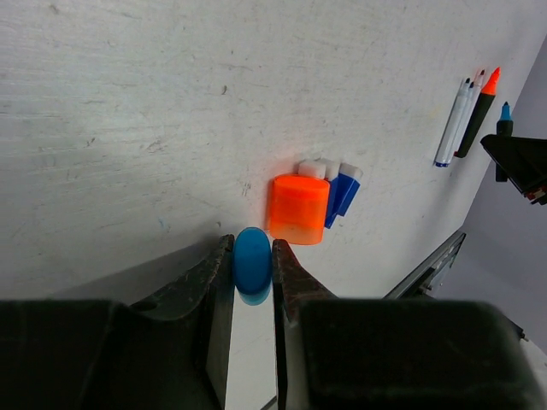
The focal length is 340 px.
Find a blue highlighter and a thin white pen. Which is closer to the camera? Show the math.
Blue highlighter: at (251, 255), depth ≈ 11.9 cm
Thin white pen: at (445, 153), depth ≈ 34.2 cm
Depths: 11.9 < 34.2
Closer to the camera: blue highlighter
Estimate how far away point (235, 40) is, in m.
0.113
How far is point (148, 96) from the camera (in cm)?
9.9
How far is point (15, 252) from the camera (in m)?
0.089
